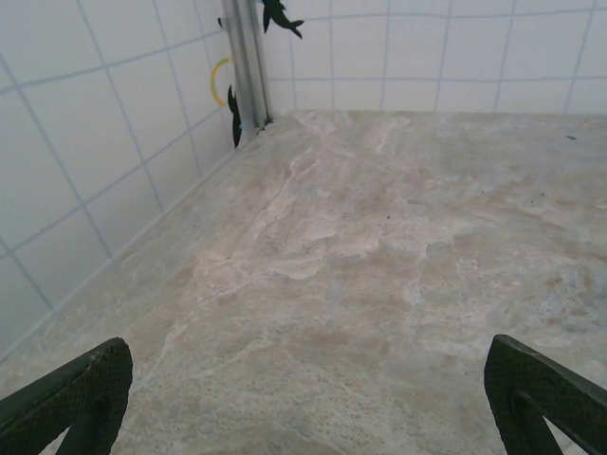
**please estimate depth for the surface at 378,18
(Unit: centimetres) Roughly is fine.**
47

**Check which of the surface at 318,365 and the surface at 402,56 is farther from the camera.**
surface at 402,56

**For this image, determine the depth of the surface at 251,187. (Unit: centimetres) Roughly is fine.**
37

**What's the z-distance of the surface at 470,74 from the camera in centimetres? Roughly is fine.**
46

